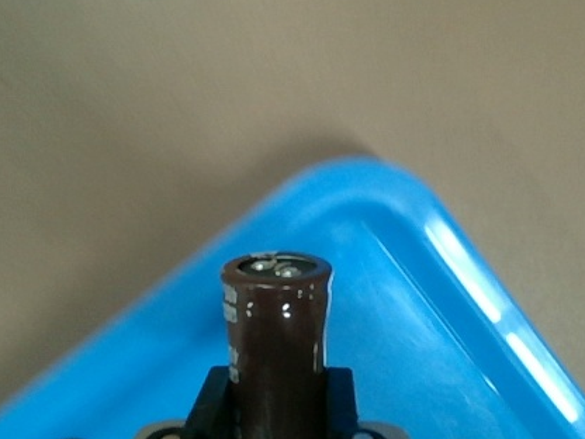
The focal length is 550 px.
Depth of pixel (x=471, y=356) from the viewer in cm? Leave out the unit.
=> 22.1
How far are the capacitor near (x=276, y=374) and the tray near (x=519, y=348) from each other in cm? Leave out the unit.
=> 9.9
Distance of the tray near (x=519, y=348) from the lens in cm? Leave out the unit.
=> 18.9
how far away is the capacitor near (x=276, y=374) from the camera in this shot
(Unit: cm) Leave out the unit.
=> 13.7
